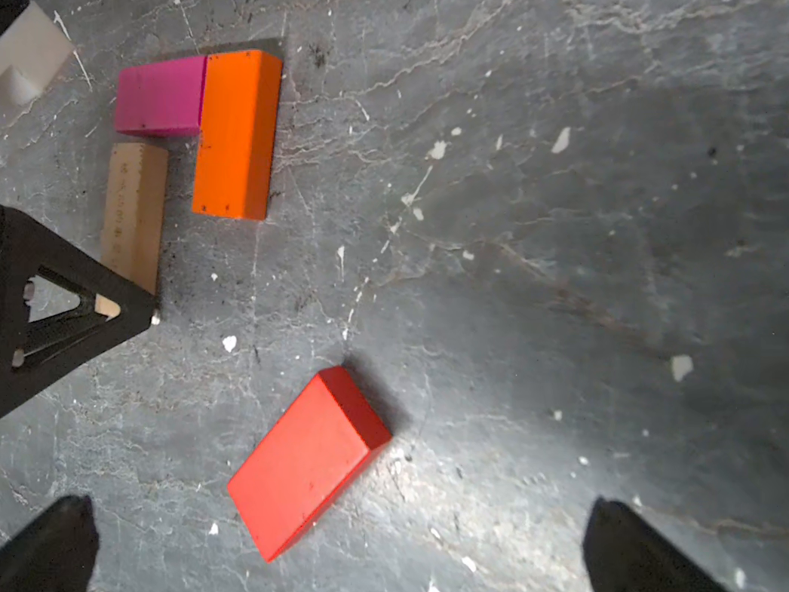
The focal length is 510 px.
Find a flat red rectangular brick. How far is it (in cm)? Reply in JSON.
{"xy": [309, 460], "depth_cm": 16.7}
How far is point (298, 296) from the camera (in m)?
0.192
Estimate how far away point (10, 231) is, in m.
0.165
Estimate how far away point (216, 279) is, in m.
0.216
